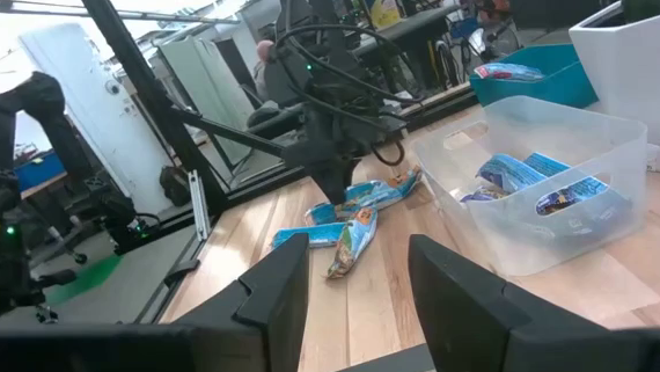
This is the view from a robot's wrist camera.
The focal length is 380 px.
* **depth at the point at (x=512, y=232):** 280 millimeters
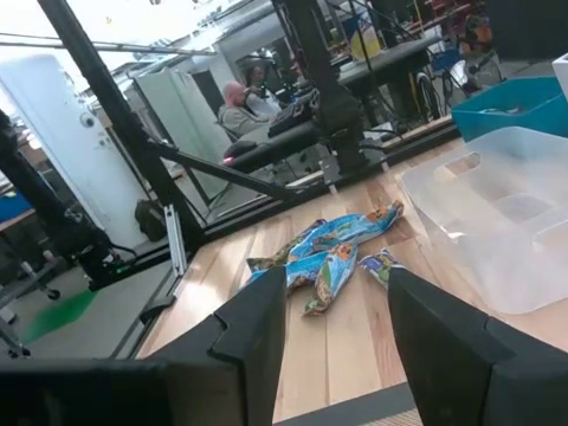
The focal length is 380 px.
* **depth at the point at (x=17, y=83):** 3404 millimeters
